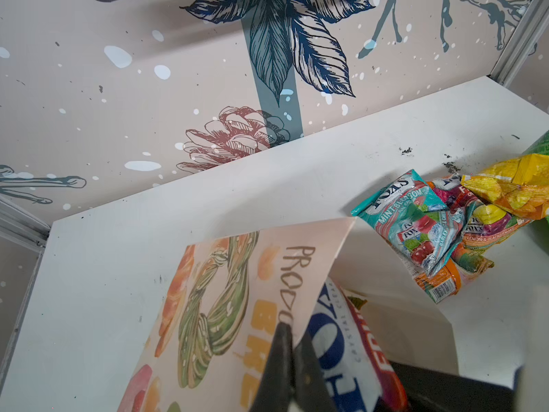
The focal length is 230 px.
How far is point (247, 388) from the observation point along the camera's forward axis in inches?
3.63

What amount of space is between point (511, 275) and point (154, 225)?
2.044 feet

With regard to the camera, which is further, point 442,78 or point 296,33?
point 442,78

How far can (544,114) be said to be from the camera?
473 millimetres

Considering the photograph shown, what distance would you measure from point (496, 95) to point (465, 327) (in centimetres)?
54.6

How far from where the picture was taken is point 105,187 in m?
0.54

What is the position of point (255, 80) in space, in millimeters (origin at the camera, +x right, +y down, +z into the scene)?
(-37, -232, 459)

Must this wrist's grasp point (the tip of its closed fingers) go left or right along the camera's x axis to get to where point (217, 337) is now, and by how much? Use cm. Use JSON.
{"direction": "left", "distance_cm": 3.3}

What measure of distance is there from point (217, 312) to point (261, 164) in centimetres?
43.2

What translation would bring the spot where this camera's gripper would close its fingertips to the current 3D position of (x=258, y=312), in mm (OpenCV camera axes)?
(-12, -5, 8)

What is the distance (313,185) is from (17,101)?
501mm

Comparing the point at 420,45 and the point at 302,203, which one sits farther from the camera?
the point at 420,45

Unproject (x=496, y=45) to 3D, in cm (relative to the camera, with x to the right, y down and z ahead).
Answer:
(55.5, -37.5, 53.3)

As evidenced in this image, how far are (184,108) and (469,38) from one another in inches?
26.06

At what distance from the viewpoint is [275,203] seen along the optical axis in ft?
1.54

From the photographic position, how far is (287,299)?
96 mm

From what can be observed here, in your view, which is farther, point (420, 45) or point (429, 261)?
point (420, 45)

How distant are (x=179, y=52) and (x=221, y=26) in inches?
3.15

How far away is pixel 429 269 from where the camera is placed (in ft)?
0.97

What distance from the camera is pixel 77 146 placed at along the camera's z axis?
0.46 meters

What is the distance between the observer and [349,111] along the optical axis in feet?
1.85

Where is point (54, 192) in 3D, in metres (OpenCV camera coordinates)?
(-0.451, -0.027, 0.510)

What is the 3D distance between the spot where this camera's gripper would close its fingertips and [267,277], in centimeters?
2.6

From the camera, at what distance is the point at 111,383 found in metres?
0.35

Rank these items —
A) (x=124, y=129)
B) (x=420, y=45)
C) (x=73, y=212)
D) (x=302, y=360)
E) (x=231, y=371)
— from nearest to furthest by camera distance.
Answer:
1. (x=302, y=360)
2. (x=231, y=371)
3. (x=124, y=129)
4. (x=420, y=45)
5. (x=73, y=212)

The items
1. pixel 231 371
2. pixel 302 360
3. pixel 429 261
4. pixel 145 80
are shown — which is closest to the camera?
pixel 302 360

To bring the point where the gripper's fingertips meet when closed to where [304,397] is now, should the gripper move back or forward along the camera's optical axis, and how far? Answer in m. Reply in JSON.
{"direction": "back", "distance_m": 0.033}
